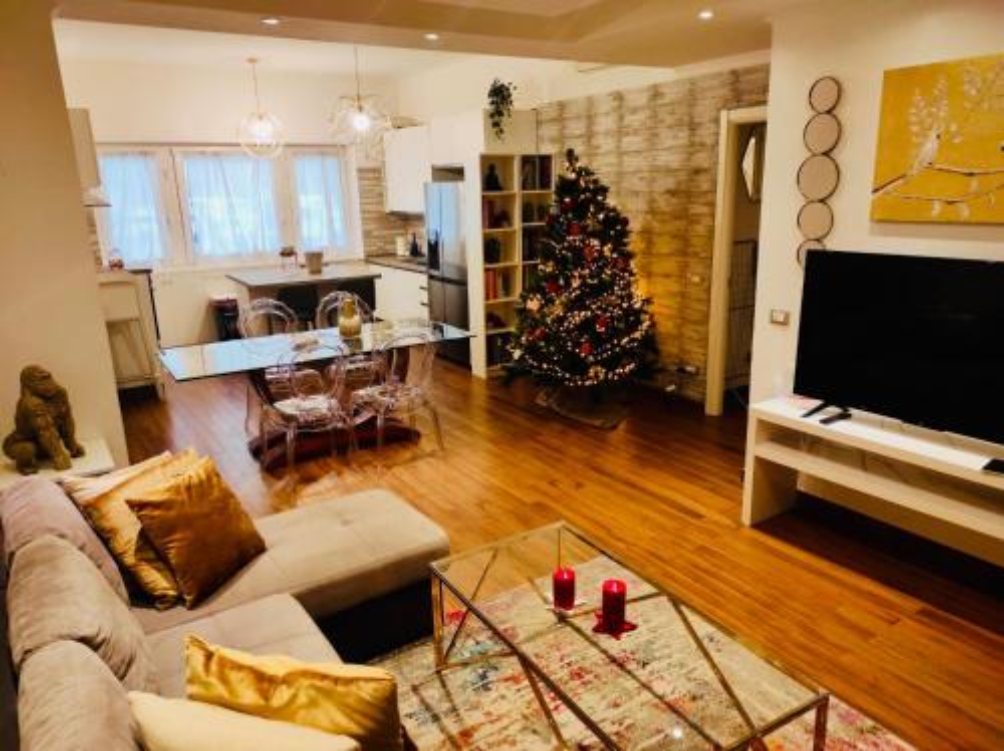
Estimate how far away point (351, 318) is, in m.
4.910
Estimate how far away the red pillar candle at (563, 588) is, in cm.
241.0
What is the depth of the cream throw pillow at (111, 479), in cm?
245.1
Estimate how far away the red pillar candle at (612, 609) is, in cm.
228.1
